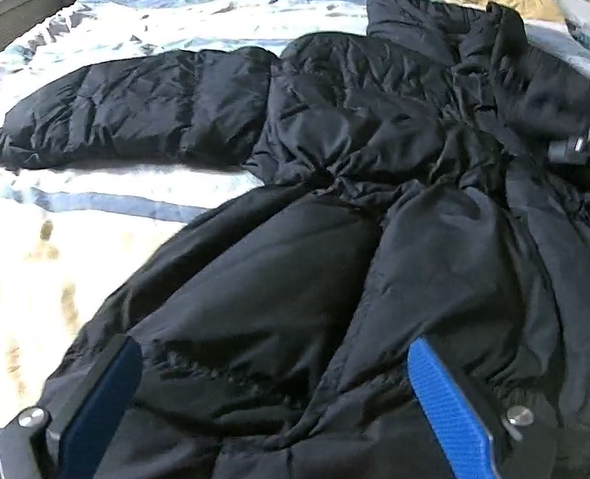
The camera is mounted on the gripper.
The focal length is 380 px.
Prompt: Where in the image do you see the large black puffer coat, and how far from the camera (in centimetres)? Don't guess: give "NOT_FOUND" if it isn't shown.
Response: (343, 164), 25cm

